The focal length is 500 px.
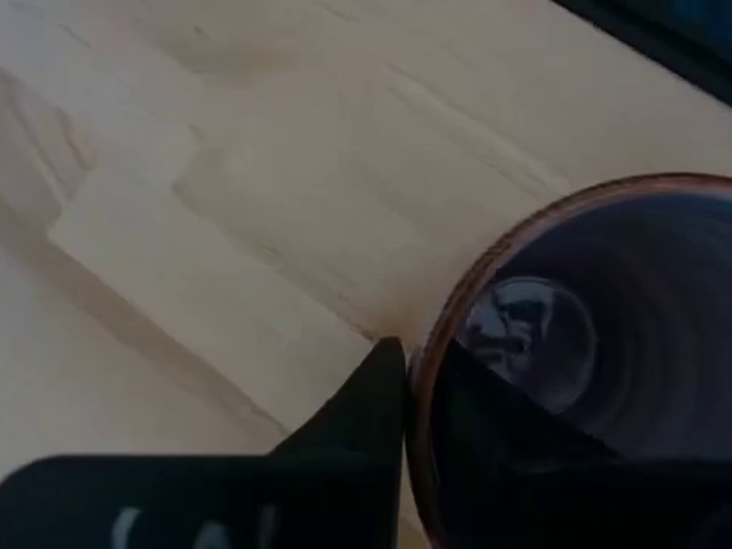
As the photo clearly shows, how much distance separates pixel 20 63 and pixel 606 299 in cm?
26.0

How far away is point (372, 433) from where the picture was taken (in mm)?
64

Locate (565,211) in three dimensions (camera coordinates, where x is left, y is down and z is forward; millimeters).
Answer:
(-34, -11, 83)

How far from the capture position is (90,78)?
0.714ft

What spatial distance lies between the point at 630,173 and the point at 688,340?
8.7 cm

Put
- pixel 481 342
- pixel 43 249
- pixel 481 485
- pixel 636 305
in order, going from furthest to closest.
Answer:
pixel 43 249 → pixel 481 342 → pixel 636 305 → pixel 481 485

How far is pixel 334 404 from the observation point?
7.3cm

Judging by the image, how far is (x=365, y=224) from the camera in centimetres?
19.7

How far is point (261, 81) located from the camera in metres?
0.208

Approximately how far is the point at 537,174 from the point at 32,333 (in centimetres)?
21.8

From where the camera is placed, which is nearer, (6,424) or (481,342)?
(481,342)

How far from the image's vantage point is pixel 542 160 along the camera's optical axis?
7.52 inches

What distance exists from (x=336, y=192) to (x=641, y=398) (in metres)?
0.129

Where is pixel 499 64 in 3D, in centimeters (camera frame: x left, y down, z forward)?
(-5.3, -8.4, 19.7)

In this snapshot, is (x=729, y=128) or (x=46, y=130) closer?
(x=729, y=128)

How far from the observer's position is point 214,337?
0.200 meters

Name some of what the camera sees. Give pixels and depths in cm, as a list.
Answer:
- purple mug (635,359): 14.2 cm

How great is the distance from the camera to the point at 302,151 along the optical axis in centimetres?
20.3
